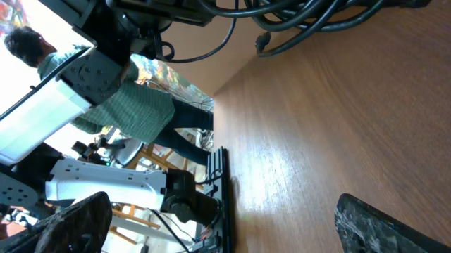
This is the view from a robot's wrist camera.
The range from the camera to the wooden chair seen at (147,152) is 191.2 cm.
